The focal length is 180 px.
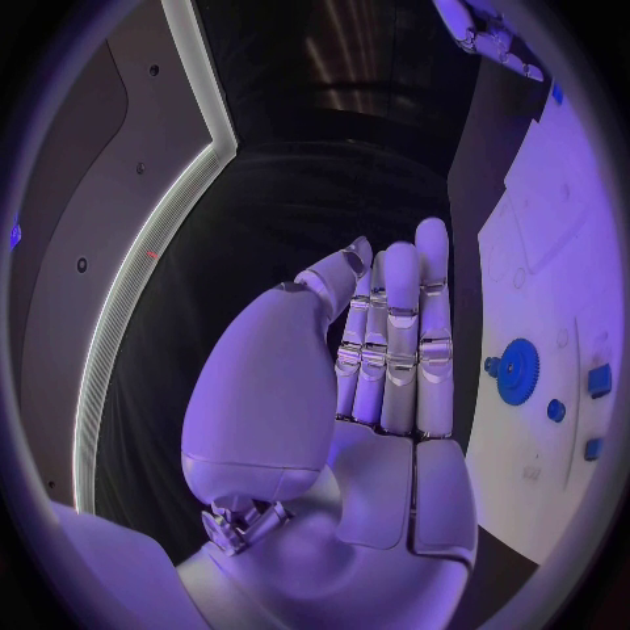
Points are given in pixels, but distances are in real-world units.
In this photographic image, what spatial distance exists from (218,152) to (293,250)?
1110 millimetres

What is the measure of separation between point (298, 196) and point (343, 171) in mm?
249

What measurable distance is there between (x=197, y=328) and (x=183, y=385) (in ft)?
0.669

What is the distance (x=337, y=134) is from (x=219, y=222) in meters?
0.806

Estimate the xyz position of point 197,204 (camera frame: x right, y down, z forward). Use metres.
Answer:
(-0.867, -0.649, 1.023)

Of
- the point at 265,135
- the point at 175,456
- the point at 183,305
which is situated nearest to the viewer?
the point at 175,456

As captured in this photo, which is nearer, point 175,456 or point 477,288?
point 477,288

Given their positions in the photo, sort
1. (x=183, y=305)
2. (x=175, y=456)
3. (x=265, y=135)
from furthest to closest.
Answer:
(x=265, y=135), (x=183, y=305), (x=175, y=456)

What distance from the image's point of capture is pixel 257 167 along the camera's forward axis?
97.3cm

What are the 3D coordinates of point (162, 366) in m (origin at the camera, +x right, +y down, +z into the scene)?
(-0.747, 0.195, 0.653)

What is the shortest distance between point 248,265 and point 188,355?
1.327ft

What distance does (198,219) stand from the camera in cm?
93.9

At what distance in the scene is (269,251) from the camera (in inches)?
27.50

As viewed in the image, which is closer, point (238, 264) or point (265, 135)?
point (238, 264)

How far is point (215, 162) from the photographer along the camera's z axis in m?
1.047

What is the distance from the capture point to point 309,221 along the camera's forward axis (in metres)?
0.706

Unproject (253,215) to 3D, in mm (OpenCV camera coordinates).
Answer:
(-315, -398, 801)

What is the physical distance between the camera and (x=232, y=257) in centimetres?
74.0

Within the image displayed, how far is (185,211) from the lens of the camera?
100.7 centimetres

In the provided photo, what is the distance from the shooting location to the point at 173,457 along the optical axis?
517mm

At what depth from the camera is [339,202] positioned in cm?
70.5

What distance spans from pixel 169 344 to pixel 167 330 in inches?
3.06

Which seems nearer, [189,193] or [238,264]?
[238,264]
